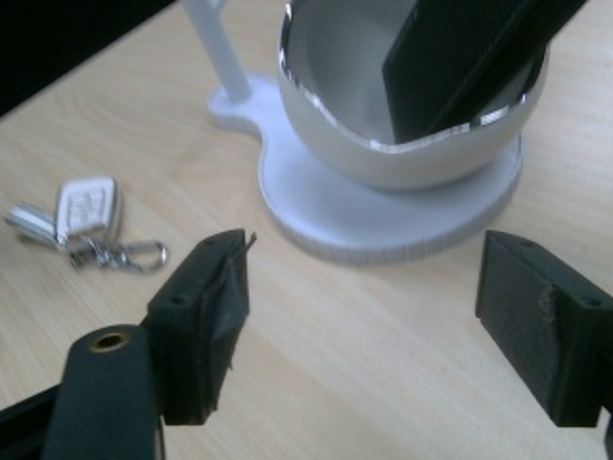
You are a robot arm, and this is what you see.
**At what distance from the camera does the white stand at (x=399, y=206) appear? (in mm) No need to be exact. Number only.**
238

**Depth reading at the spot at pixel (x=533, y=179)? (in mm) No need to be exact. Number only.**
238

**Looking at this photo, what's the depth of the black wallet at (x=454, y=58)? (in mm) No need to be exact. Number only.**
170

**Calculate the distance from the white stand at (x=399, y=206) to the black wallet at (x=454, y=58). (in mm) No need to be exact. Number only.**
89

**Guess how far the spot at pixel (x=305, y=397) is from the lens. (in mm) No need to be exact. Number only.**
198

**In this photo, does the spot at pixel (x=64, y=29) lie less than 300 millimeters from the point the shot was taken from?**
no

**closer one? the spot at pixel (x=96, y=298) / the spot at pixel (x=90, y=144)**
spot at pixel (x=96, y=298)

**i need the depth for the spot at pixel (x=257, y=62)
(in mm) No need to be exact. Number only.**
403

